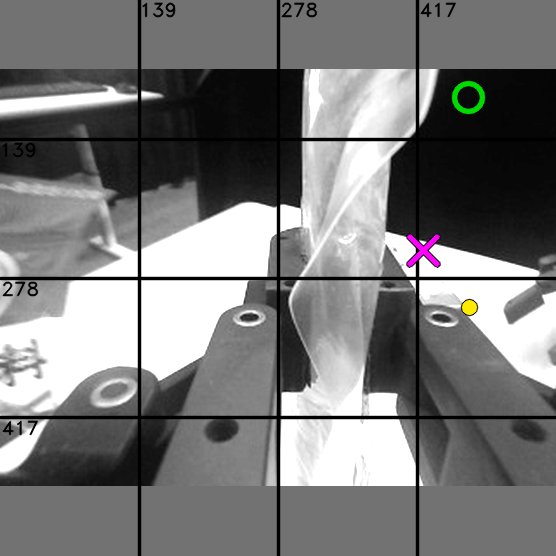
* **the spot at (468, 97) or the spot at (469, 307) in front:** the spot at (469, 307)
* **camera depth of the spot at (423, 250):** 543 mm
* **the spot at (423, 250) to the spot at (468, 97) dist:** 279 mm
